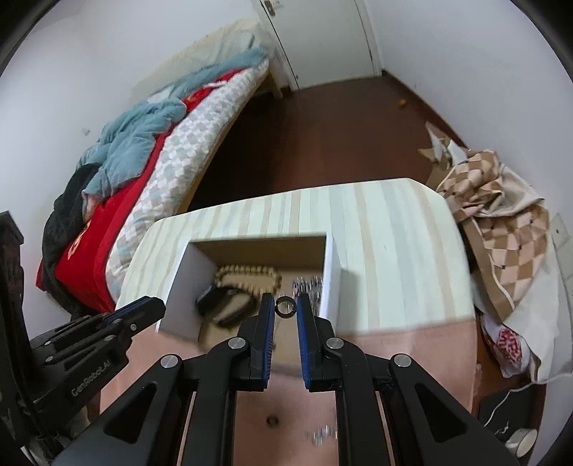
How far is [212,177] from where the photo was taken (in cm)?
133.2

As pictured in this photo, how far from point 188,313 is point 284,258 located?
0.14 metres

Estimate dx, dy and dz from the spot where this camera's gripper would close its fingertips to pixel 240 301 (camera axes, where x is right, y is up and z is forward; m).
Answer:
(-0.057, -0.036, 0.139)

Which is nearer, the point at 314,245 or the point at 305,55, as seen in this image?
the point at 314,245

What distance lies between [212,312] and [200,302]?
0.03 metres

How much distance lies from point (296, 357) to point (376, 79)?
2.28 m

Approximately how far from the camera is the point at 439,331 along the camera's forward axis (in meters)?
0.17

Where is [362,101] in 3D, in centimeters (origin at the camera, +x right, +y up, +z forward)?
(57.4, 105.6, 132.0)

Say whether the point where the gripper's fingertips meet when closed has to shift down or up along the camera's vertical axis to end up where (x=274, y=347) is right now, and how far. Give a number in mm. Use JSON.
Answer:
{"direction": "down", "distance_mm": 77}

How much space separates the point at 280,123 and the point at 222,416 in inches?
66.94

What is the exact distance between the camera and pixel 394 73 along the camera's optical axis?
1.29 meters

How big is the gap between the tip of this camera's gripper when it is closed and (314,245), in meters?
0.10

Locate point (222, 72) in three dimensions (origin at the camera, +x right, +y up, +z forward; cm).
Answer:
(-45.7, 126.4, 122.1)

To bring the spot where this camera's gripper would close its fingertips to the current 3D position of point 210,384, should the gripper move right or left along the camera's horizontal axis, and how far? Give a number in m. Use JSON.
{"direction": "left", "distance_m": 0.023}

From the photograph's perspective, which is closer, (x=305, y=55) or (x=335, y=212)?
(x=335, y=212)

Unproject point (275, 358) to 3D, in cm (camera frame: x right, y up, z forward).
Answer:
(-1.1, -12.4, 21.7)

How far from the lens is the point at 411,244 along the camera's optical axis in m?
0.23

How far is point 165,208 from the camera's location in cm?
51.4

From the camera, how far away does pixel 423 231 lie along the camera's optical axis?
22.7 centimetres

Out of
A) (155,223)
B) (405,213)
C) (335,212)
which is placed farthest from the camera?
(155,223)

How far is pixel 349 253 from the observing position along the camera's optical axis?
256mm

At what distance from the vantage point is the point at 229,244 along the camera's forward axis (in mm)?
246

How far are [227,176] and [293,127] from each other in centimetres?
56.4

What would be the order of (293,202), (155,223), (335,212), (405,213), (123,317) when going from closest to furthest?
1. (123,317)
2. (405,213)
3. (335,212)
4. (293,202)
5. (155,223)

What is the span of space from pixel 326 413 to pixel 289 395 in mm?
43

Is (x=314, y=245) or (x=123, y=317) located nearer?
(x=123, y=317)

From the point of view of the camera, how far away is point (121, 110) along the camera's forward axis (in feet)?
5.36
